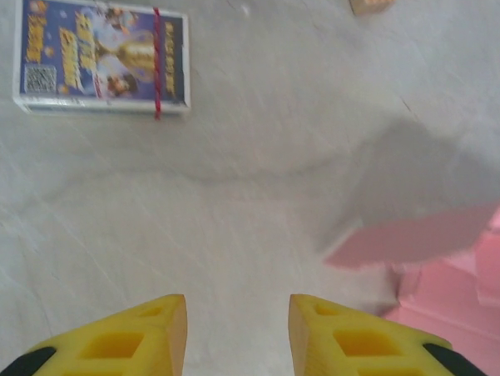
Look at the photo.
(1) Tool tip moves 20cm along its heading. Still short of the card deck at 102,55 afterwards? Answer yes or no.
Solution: No
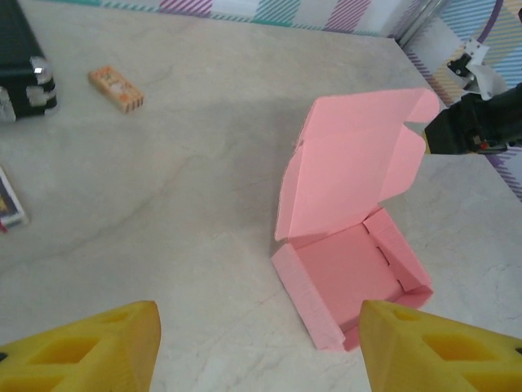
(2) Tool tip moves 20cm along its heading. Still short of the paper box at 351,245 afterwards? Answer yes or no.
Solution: Yes
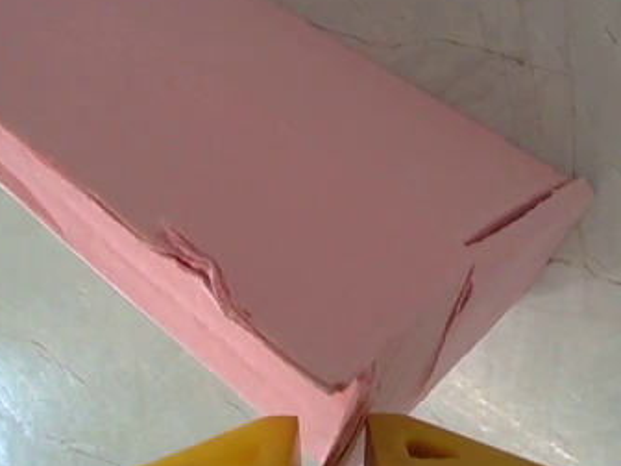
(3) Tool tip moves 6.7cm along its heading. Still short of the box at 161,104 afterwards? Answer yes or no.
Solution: No
